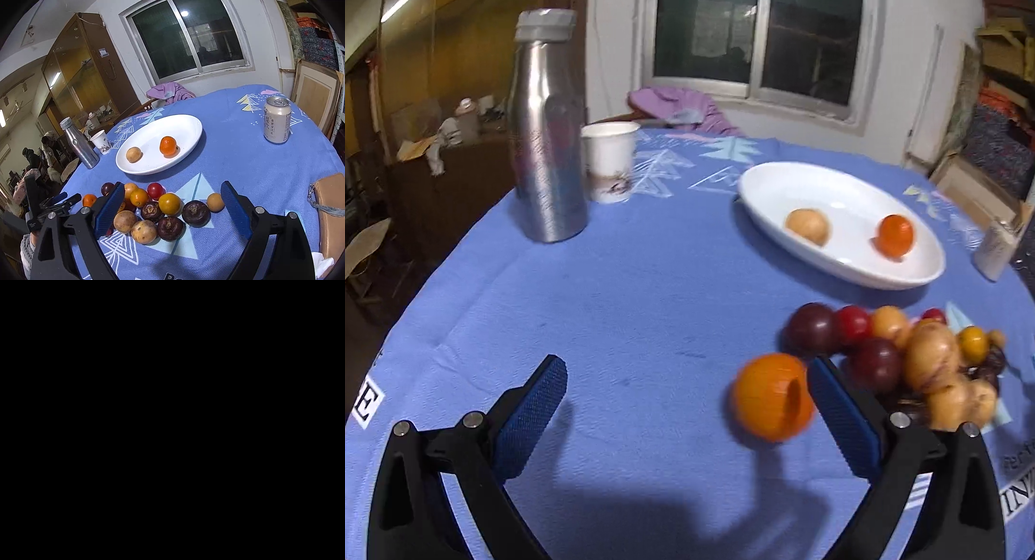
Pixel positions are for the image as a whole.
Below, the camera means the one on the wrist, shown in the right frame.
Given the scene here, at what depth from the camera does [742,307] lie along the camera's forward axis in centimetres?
22.0

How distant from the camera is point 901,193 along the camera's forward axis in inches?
18.00

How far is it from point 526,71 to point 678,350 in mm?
244

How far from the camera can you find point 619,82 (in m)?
1.148

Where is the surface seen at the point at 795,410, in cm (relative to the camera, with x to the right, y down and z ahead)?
(4.9, 6.1, 12.1)

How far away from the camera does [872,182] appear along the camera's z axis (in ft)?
1.541

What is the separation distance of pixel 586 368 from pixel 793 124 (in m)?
1.439

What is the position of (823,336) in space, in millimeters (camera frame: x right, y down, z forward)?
(82, 35, 167)

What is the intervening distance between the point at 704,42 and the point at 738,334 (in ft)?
4.987

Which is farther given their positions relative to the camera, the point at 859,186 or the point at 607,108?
the point at 607,108

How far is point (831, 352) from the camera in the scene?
0.168 meters

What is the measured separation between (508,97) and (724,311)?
25.2cm

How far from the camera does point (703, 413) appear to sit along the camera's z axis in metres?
0.156

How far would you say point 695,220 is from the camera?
308 mm

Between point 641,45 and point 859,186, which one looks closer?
point 859,186

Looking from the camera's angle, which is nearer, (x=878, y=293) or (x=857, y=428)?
(x=857, y=428)

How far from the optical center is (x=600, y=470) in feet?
0.404

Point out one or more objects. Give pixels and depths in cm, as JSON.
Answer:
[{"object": "steel bottle", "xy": [549, 129], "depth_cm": 19.7}, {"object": "blurred orange fruit", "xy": [772, 396], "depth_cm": 12.3}]
